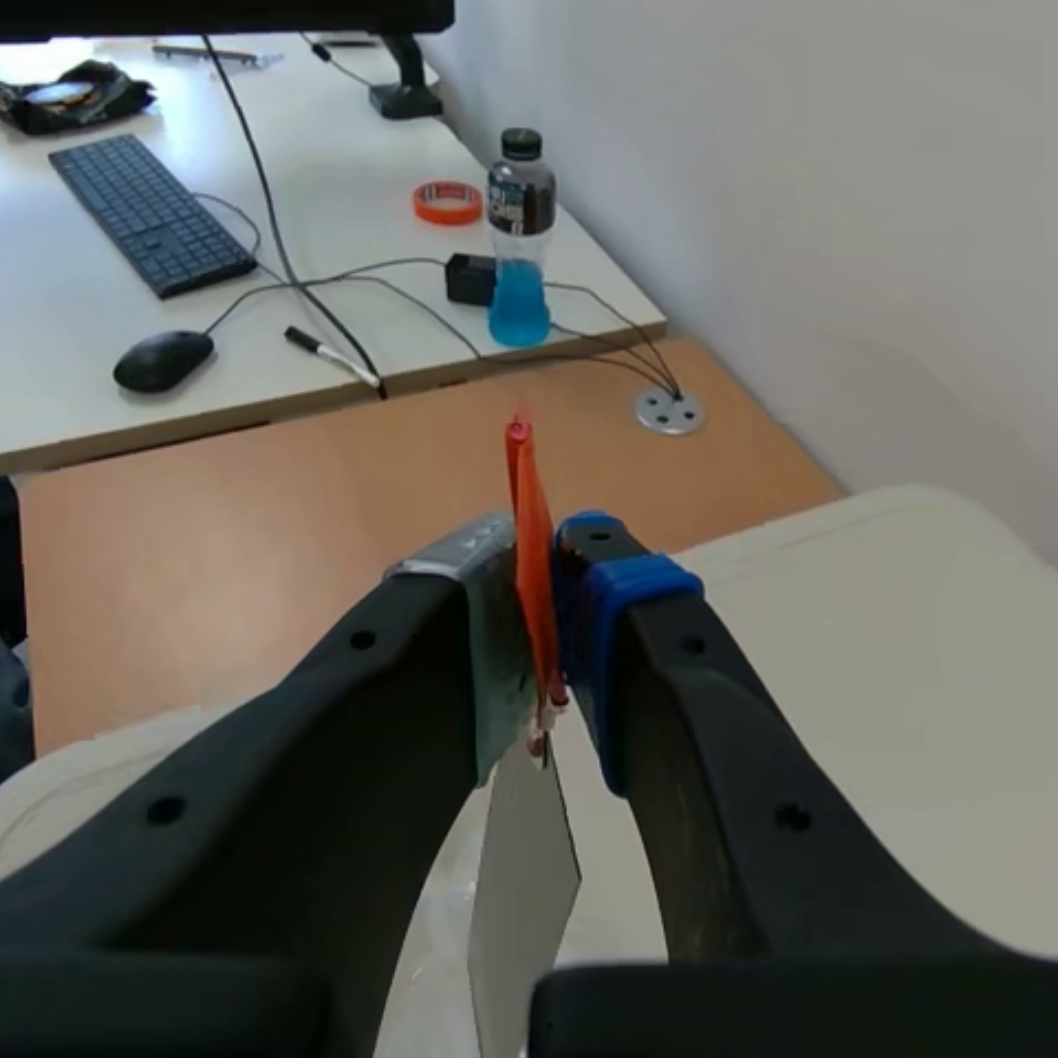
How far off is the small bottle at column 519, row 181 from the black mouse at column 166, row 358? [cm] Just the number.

38.3

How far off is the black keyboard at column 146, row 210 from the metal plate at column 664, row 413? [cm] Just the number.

68.7

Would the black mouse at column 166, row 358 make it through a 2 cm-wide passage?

No

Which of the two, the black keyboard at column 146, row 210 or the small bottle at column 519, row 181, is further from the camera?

black keyboard

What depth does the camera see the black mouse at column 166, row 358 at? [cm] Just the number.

83.3

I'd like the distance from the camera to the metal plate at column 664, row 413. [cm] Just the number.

91.4

